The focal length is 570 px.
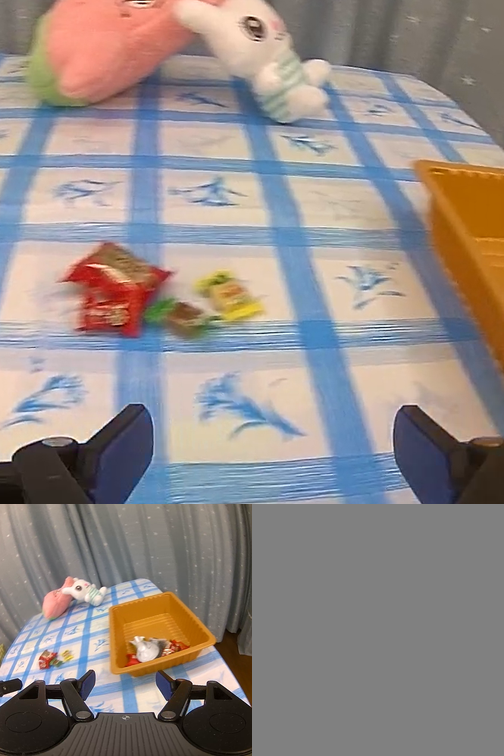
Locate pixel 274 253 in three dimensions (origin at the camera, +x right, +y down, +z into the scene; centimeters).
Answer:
(1.8, 0.1, 45.1)

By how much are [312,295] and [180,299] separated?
0.098 m

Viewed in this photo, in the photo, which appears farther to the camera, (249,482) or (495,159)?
(495,159)

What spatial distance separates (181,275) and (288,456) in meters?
0.165

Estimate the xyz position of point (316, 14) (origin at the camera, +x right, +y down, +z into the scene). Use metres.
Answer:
(0.097, -0.364, 0.810)

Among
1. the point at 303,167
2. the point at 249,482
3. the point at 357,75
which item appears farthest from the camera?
the point at 357,75

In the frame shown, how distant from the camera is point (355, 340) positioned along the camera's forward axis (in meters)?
0.388

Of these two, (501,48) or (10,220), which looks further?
(501,48)

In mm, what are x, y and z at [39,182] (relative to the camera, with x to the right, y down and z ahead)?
(-191, -63, 483)

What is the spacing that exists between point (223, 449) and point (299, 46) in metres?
0.700

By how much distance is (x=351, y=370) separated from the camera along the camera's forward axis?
36.5cm

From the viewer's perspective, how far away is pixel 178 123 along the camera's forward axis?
0.610 m

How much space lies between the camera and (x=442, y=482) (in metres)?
0.097

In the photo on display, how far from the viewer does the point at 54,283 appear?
1.282 ft

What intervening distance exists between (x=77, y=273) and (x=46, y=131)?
25.6 cm

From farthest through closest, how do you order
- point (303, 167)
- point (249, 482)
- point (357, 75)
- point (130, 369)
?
point (357, 75) → point (303, 167) → point (130, 369) → point (249, 482)

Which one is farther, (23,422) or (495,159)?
(495,159)

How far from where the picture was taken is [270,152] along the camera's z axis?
0.583 m

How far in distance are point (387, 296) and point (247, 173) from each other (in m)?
0.192

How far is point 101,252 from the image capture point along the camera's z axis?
1.264 feet

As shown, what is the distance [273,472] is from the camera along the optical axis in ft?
0.972

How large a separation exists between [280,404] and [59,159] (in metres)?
0.329

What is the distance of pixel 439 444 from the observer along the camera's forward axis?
0.340 ft
